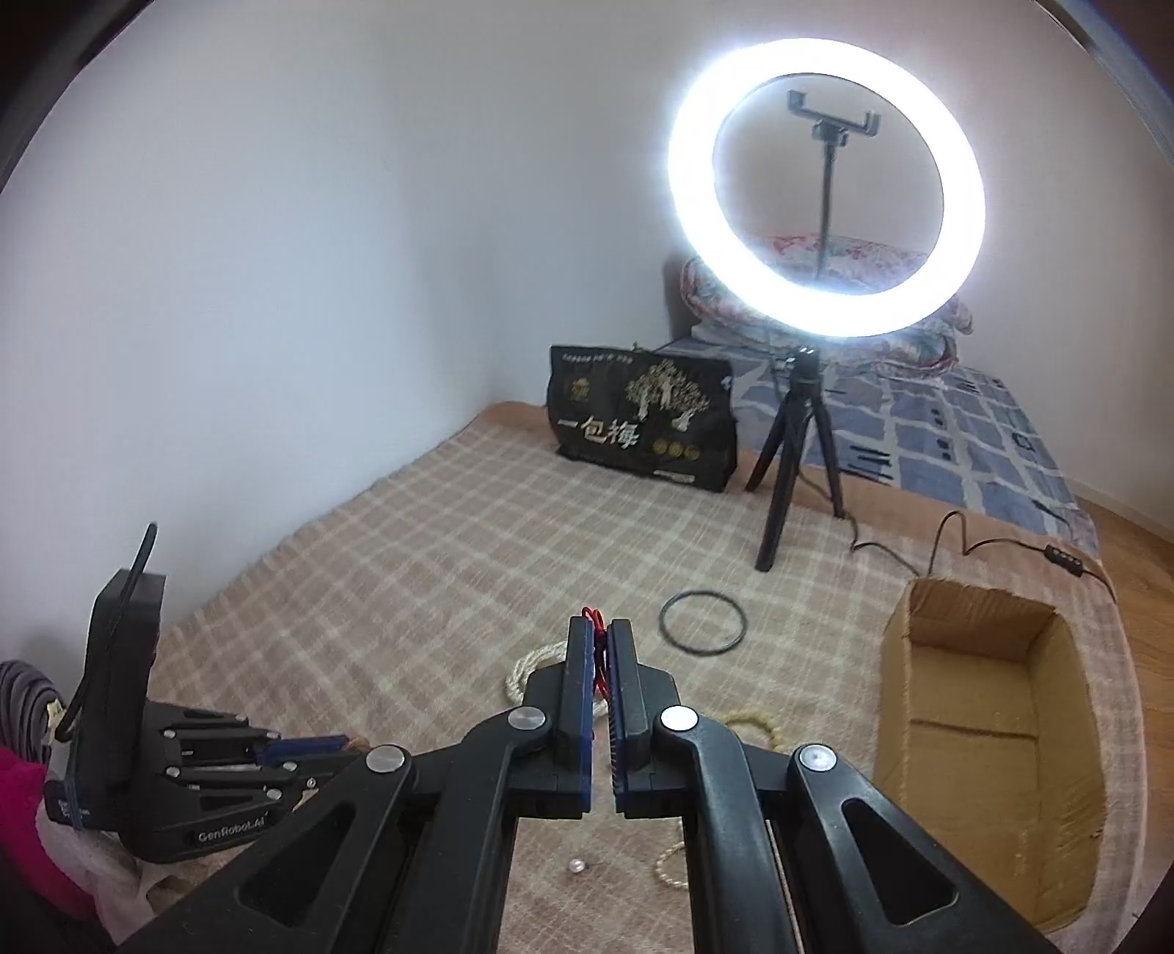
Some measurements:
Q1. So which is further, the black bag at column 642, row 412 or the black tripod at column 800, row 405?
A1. black bag

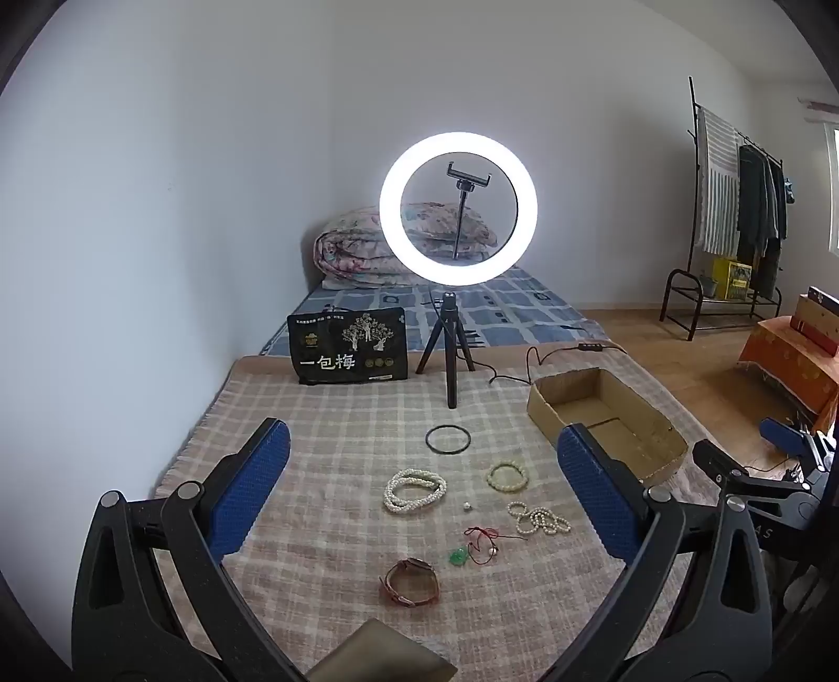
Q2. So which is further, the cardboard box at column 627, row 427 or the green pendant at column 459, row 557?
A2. cardboard box

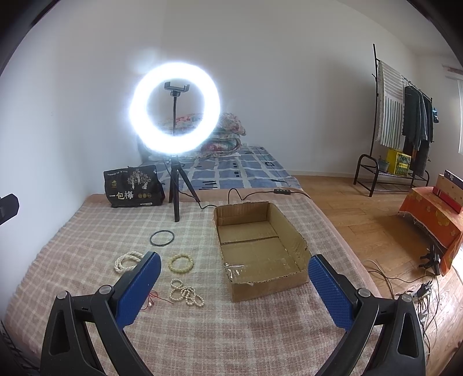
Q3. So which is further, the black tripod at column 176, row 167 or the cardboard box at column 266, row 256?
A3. black tripod

